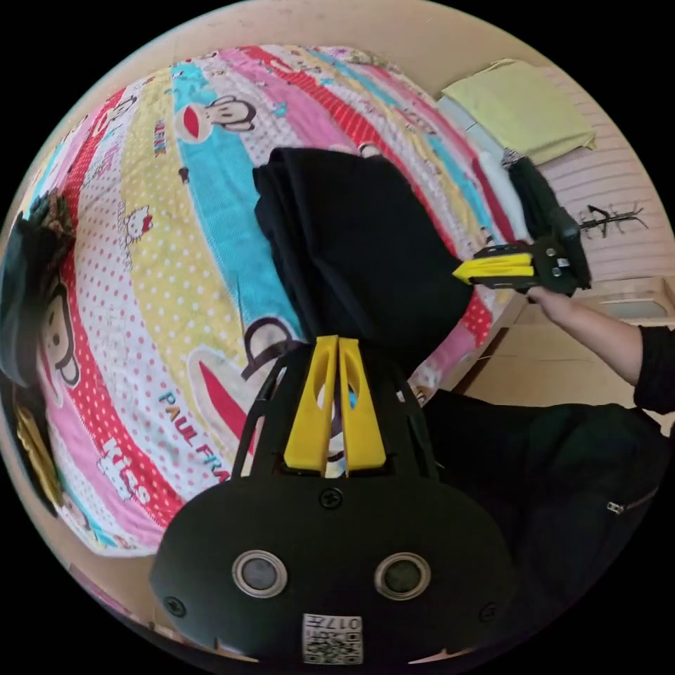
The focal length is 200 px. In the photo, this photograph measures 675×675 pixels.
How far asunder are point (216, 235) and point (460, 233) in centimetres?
48.1

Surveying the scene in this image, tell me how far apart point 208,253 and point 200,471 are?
0.860ft

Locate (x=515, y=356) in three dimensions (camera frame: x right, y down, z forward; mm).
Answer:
(1214, 80, 1054)

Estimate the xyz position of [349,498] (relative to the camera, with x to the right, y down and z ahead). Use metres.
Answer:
(0.002, 0.043, 0.046)

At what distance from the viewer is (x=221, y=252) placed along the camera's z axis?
197mm

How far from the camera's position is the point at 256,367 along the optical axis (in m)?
0.207

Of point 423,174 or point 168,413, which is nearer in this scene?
point 168,413

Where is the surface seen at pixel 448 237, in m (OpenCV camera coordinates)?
(0.224, -0.223, 0.342)

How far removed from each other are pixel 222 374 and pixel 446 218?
50.6 centimetres

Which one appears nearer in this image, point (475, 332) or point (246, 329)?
point (246, 329)

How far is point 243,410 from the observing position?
0.648 feet

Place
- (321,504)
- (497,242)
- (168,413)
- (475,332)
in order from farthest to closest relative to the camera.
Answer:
(497,242) > (475,332) > (168,413) > (321,504)

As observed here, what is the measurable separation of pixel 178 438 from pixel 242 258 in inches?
9.00

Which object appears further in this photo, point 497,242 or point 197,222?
point 497,242

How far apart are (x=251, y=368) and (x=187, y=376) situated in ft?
0.253

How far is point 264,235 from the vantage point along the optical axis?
220mm

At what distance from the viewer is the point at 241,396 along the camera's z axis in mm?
198

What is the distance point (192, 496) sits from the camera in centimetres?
16.5

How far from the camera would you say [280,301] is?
0.226 metres

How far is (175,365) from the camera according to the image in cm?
17.6

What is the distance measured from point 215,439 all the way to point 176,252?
226mm

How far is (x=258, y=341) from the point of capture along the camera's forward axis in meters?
0.211

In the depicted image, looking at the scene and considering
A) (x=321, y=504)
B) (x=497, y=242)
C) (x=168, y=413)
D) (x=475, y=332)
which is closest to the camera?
(x=321, y=504)
